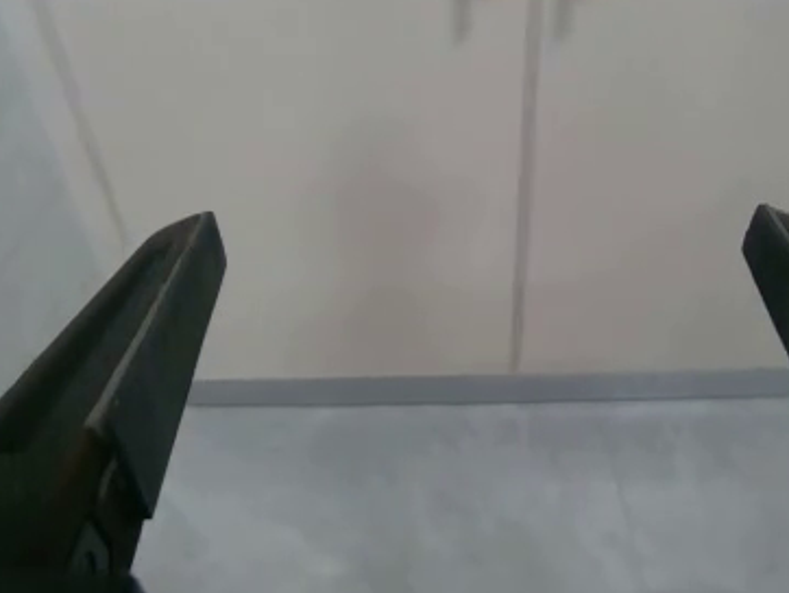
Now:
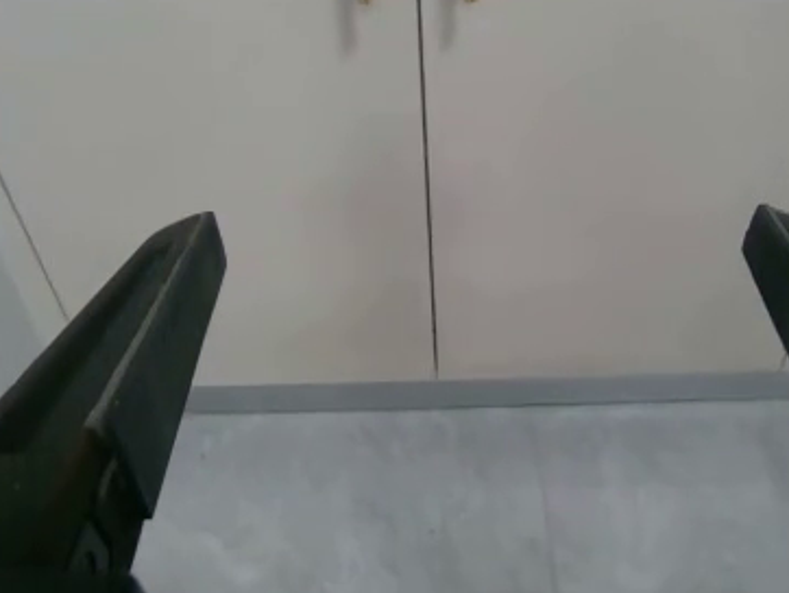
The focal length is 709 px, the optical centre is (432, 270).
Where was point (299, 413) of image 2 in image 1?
[367, 406]
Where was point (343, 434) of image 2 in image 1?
[412, 428]
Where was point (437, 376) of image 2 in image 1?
[513, 369]
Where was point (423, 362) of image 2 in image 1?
[499, 356]
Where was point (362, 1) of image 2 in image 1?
out of view
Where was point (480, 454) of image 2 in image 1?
[552, 449]
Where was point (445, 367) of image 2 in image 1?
[524, 360]
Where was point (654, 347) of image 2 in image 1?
[734, 343]
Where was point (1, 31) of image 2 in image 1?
[112, 16]
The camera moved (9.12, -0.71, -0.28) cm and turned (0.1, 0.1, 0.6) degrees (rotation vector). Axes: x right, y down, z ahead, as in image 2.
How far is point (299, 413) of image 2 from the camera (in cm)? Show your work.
Same point in image 1: (367, 406)
Lens distortion: small
Corrected for the turn = (367, 406) rotated by (-0.1, -0.1, -0.6) degrees = (367, 408)
Shift in x = 367 - 299 = 68 px
Pixels from centre = 367 - 432 = -65 px
Depth = (focal length · move right - pixels from centre · move ahead) / shift = (709 · 9.12 - (-65) · (-0.28)) / 68 = (6466.08 - 18.2) / 68 = 6447.88 / 68 = 94.8 cm
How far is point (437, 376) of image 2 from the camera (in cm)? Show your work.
Same point in image 1: (513, 369)
Lens distortion: small
Corrected for the turn = (513, 369) rotated by (-0.1, -0.1, -0.6) degrees = (513, 369)
Shift in x = 513 - 437 = 76 px
Pixels from centre = 513 - 432 = 81 px
Depth = (focal length · move right - pixels from centre · move ahead) / shift = (709 · 9.12 - 81 · (-0.28)) / 76 = (6466.08 - (-22.68)) / 76 = 6488.76 / 76 = 85.4 cm
